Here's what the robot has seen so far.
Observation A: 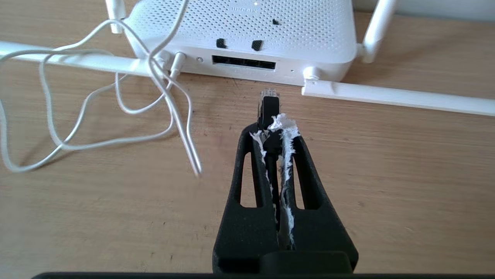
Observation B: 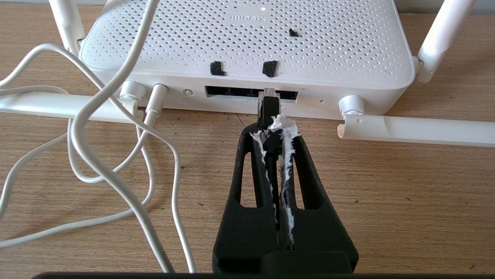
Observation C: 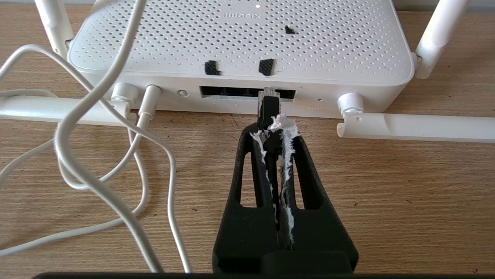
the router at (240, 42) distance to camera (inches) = 5.8
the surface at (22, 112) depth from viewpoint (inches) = 5.3
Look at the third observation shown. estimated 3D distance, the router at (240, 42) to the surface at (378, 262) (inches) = 5.5
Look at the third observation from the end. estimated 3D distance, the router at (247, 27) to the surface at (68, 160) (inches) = 7.2
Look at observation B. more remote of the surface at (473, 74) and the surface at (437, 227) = surface at (473, 74)
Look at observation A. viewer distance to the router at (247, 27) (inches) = 8.5
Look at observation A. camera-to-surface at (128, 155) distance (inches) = 8.0
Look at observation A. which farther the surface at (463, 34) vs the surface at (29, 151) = surface at (463, 34)
